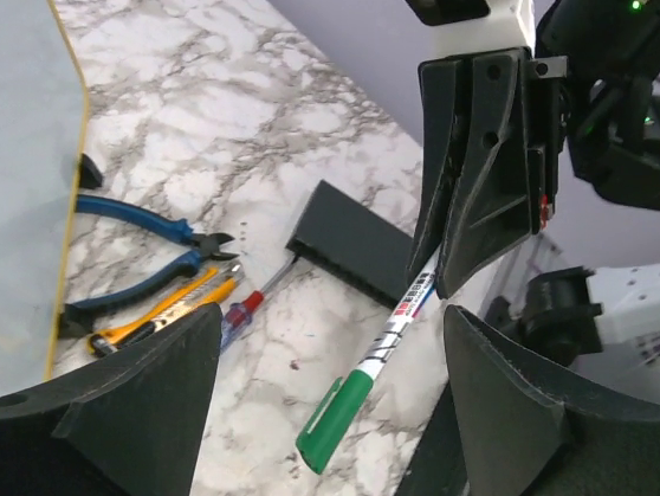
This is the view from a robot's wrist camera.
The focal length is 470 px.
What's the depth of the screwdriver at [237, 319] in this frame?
15.6 inches
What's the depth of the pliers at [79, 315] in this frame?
13.0 inches
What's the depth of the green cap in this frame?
6.8 inches
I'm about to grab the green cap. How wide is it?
0.6 inches
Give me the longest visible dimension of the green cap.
1.6 inches
